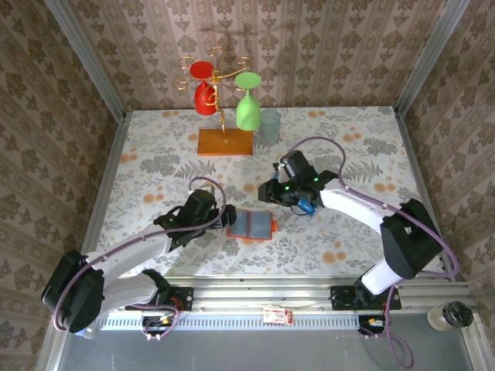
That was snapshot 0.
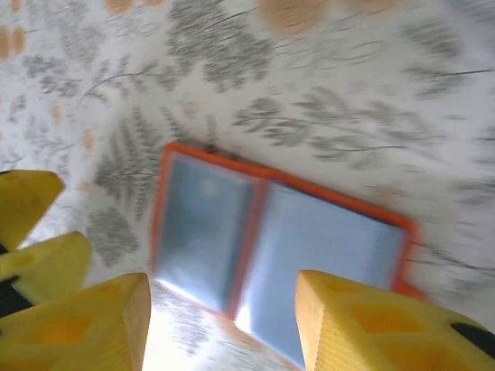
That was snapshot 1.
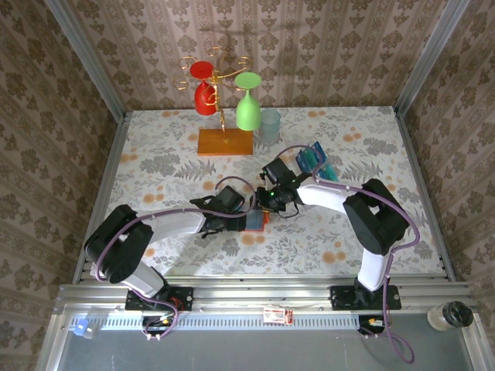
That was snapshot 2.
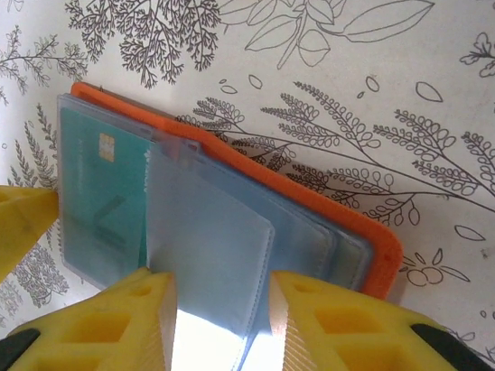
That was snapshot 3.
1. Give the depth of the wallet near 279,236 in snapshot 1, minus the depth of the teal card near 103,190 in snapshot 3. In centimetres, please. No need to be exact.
4 cm
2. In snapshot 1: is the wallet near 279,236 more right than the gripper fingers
Yes
